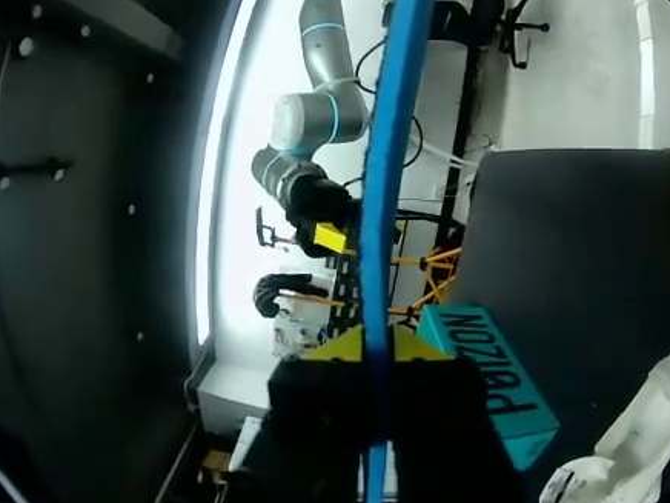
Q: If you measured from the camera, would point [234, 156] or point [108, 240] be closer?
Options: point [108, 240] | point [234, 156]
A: point [108, 240]
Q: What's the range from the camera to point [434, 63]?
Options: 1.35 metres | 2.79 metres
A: 2.79 metres
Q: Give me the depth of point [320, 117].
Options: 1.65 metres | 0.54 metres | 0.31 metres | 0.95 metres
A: 0.54 metres
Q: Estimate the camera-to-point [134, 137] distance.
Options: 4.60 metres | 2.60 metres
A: 2.60 metres
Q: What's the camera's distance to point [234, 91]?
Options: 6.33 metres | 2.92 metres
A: 2.92 metres
